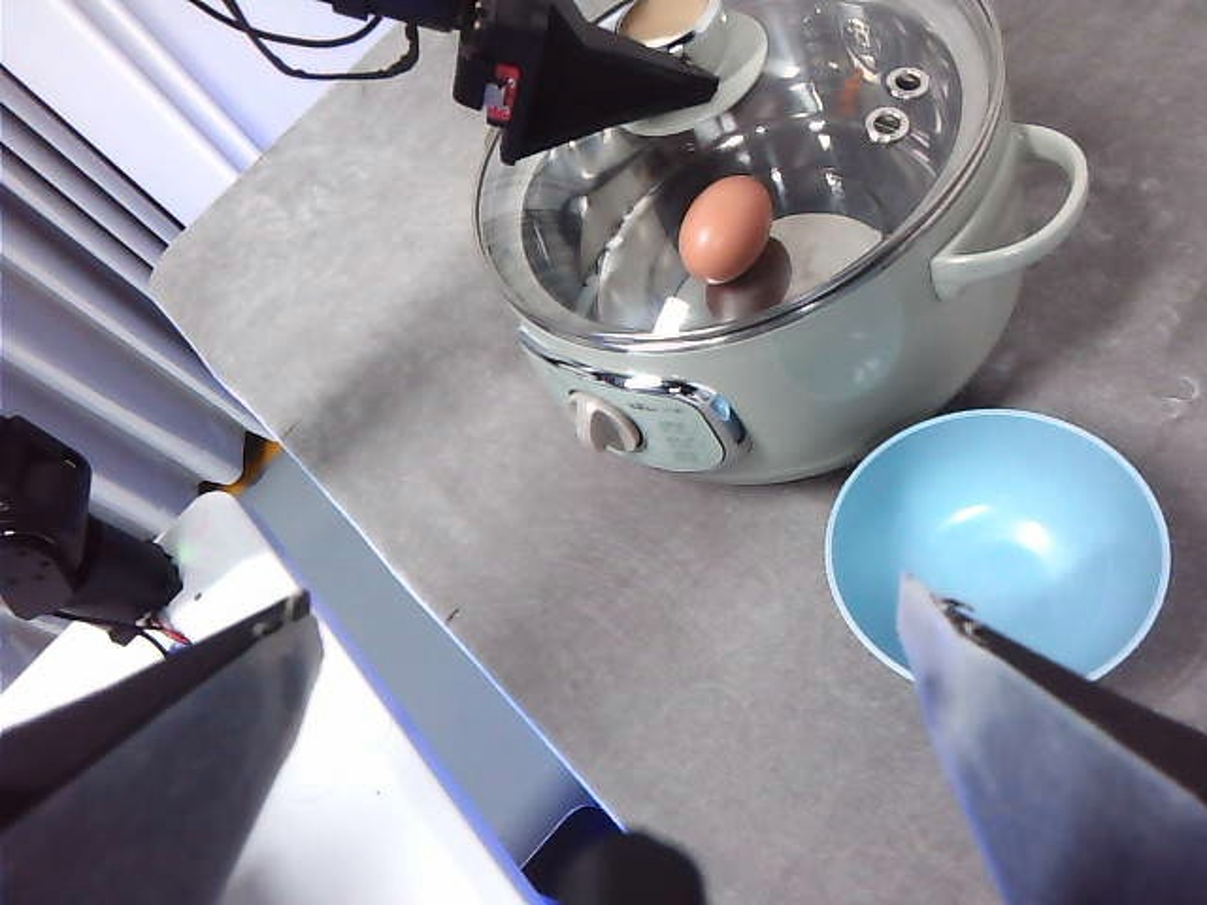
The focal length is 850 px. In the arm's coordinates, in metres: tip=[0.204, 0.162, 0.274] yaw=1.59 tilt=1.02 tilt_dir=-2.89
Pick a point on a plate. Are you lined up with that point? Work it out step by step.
Plate: pixel (1000, 540)
Where the gripper would land if it went straight down: (839, 876)
Gap right in the image ≈ 0.087 m
Gap up in the image ≈ 0.125 m
Image right, in the arm's axes = (cos(yaw), sin(yaw)) = (cos(1.59), sin(1.59)) = (-0.019, 1.000)
Image up, in the arm's axes = (-sin(yaw), cos(yaw)) = (-1.000, -0.019)
Move = gap right × image right + gap up × image up = 0.087 × (-0.019, 1.000) + 0.125 × (-1.000, -0.019) = (-0.127, 0.085) m
New position = tip + move = (0.204, 0.162) + (-0.127, 0.085) = (0.077, 0.247) m
Length of the move = √((-0.127)² + 0.085²) = 0.153 m
Lined up (within 0.02 m)? 0.153 ≥ 0.02, so no
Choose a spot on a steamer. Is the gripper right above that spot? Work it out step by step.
Steamer: pixel (849, 376)
Where the gripper would land if it went straight down: (839, 876)
Gap right in the image ≈ 0.039 m
Gap up in the image ≈ 0.166 m
Image right, in the arm's axes = (cos(yaw), sin(yaw)) = (cos(1.59), sin(1.59)) = (-0.019, 1.000)
Image up, in the arm's axes = (-sin(yaw), cos(yaw)) = (-1.000, -0.019)
Move = gap right × image right + gap up × image up = 0.039 × (-0.019, 1.000) + 0.166 × (-1.000, -0.019) = (-0.167, 0.036) m
New position = tip + move = (0.204, 0.162) + (-0.167, 0.036) = (0.037, 0.198) m
Length of the move = √((-0.167)² + 0.036²) = 0.171 m
Lined up (within 0.02 m)? 0.171 ≥ 0.02, so no
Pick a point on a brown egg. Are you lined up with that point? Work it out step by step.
Brown egg: pixel (725, 227)
Where the gripper would land if it went straight down: (839, 876)
Gap right in the image ≈ -0.006 m
Gap up in the image ≈ 0.274 m
Image right, in the arm's axes = (cos(yaw), sin(yaw)) = (cos(1.59), sin(1.59)) = (-0.019, 1.000)
Image up, in the arm's axes = (-sin(yaw), cos(yaw)) = (-1.000, -0.019)
Move = gap right × image right + gap up × image up = -0.006 × (-0.019, 1.000) + 0.274 × (-1.000, -0.019) = (-0.274, -0.011) m
New position = tip + move = (0.204, 0.162) + (-0.274, -0.011) = (-0.070, 0.151) m
Length of the move = √((-0.274)² + (-0.011)²) = 0.274 m
Lined up (within 0.02 m)? 0.274 ≥ 0.02, so no
